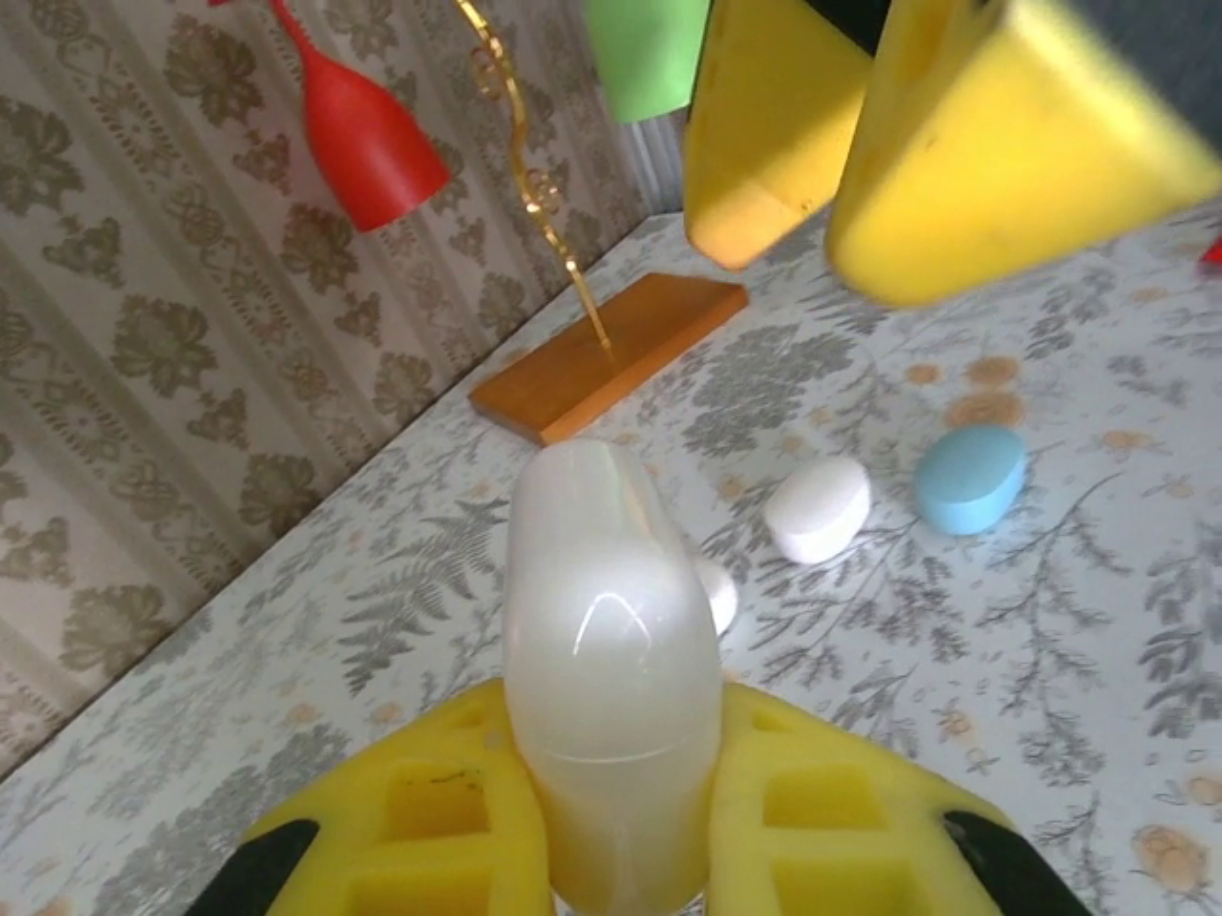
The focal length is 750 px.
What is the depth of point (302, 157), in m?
0.571
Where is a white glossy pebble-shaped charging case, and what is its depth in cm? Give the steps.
Position in the image: (611, 640)
Edges: (505, 676), (720, 676)
Size in the image = 720 - 505 = 215 px
True size ≈ 2.0 cm
Depth = focal length × true size / size in the image = 750 × 2.0 / 215 = 7.0 cm
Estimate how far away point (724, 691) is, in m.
0.083
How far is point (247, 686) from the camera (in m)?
0.437
